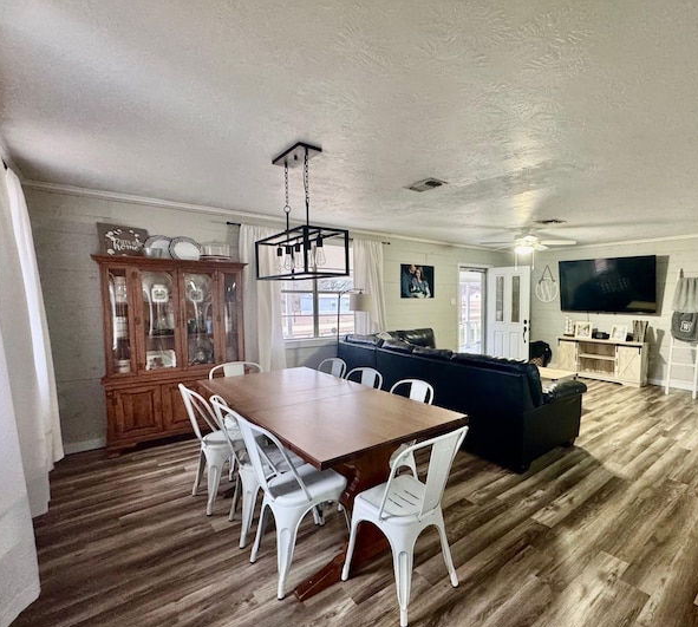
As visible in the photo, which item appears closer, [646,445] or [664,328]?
[646,445]

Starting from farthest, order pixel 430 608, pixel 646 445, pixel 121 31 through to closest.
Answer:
pixel 646 445 > pixel 430 608 > pixel 121 31

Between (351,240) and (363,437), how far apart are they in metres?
3.81

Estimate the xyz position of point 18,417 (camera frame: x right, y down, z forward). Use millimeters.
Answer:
(-1984, 627, 2173)

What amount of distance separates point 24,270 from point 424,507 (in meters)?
3.24

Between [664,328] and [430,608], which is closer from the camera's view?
[430,608]

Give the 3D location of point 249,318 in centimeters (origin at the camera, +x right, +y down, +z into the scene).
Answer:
(-124, 6, 452)

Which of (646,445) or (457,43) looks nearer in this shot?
(457,43)

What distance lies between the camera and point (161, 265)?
3.65 m

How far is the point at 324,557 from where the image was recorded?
6.85 feet

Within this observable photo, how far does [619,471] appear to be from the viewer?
3.06 m

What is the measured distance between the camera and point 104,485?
2.91 metres

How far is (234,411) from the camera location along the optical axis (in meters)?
2.18

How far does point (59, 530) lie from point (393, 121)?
10.9 feet

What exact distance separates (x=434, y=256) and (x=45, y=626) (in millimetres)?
6222

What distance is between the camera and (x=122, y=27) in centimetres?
136

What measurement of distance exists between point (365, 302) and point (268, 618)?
3.58m

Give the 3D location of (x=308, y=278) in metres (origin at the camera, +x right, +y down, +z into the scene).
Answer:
(-0.28, -0.25, 2.56)

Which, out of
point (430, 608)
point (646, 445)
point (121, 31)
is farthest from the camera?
point (646, 445)

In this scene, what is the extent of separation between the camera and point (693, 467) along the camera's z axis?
10.2 ft

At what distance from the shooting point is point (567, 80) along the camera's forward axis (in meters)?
1.67

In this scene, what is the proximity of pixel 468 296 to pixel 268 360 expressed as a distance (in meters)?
4.92

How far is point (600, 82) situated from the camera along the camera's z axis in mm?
1667
